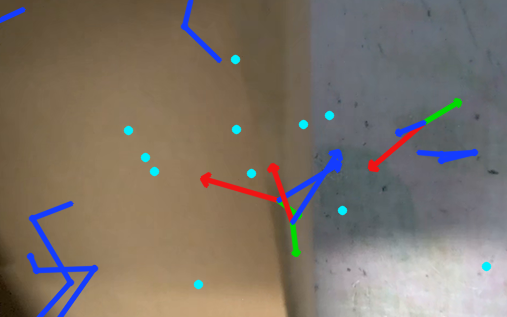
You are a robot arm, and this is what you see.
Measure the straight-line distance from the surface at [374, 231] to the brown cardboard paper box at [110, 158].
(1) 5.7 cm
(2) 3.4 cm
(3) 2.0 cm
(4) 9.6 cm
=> (4)
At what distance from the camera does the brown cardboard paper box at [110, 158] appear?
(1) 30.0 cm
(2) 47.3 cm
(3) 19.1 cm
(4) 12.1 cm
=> (4)
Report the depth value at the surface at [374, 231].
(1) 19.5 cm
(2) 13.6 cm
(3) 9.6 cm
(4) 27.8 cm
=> (2)
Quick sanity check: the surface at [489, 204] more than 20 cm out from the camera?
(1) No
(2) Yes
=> (1)
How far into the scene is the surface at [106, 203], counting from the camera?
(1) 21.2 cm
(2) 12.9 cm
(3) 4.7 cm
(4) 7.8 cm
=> (2)
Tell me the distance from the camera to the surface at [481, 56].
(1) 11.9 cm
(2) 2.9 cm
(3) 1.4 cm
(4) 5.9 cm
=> (1)
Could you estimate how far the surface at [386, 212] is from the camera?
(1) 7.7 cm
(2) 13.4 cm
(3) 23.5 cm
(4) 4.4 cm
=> (2)
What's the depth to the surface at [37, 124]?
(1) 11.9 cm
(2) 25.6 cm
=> (1)
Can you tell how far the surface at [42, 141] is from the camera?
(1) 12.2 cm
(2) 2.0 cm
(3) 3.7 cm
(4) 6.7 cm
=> (1)
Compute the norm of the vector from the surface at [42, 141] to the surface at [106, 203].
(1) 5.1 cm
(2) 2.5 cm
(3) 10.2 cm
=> (2)
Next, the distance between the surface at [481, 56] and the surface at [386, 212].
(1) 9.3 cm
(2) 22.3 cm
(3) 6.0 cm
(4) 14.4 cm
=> (3)
